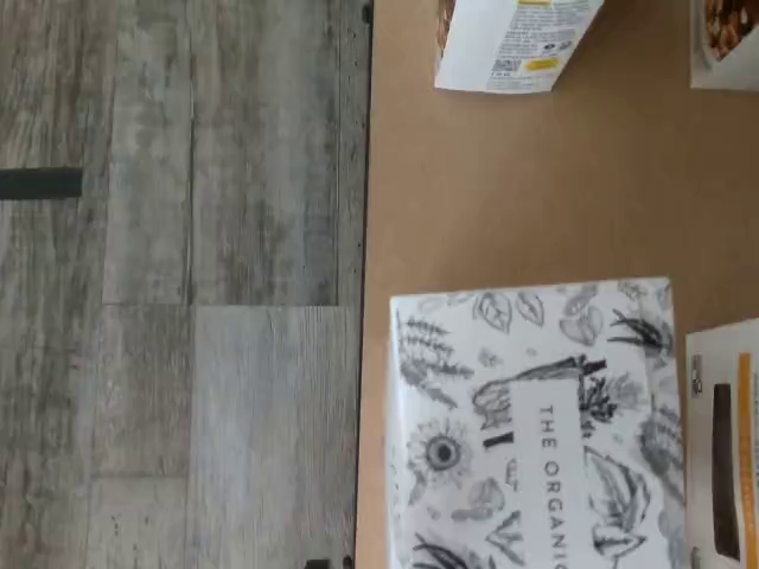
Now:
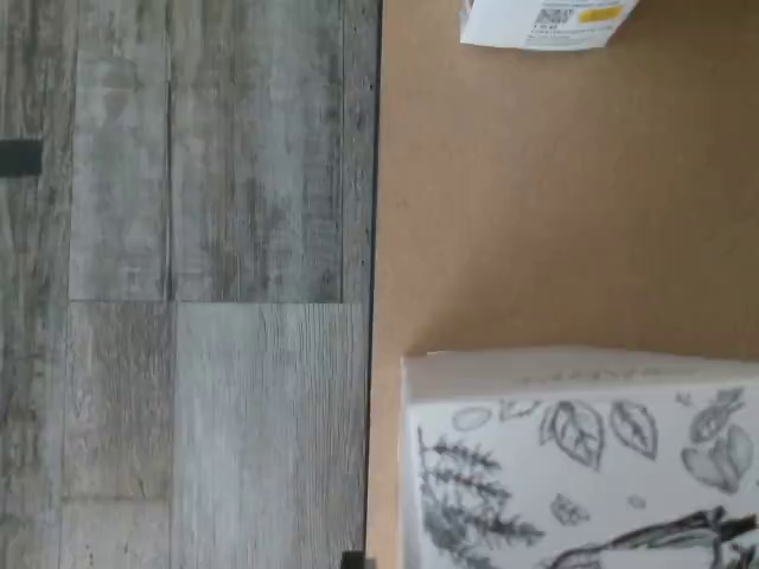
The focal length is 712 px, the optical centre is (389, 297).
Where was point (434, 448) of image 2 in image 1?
[406, 323]
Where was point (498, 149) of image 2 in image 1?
[466, 172]
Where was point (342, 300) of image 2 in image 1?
[337, 303]
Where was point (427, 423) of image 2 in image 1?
[402, 308]
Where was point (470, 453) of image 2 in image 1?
[429, 325]
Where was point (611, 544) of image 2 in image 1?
[515, 377]
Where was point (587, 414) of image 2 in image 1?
[502, 300]
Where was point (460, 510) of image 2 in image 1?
[423, 360]
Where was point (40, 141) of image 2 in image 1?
[81, 169]
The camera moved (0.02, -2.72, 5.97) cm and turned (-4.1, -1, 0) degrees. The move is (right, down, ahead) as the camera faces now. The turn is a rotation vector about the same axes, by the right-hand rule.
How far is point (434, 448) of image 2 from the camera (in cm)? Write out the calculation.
Same point in image 1: (406, 323)
Lens distortion: small
Corrected for the turn = (406, 323) rotated by (4.1, 1, 0) degrees = (418, 272)
Parallax in y = 272 − 448 = -176 px
Pixels from centre = 272 − 297 = -25 px
Depth = (focal length × move down − pixels from centre × move ahead) / parallax = (712 × (-2.72) − (-25) × 5.97) / (-176) = (-1936.64 − (-149.25)) / (-176) = -1787.39 / (-176) = 10.2 cm
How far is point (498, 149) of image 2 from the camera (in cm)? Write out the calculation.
Same point in image 1: (466, 172)
Lens distortion: small
Corrected for the turn = (466, 172) rotated by (4.1, 1, 0) degrees = (480, 118)
Parallax in y = 118 − 149 = -31 px
Pixels from centre = 118 − 297 = -179 px
Depth = (focal length × move down − pixels from centre × move ahead) / parallax = (712 × (-2.72) − (-179) × 5.97) / (-31) = (-1936.64 − (-1068.63)) / (-31) = -868.01 / (-31) = 28.0 cm
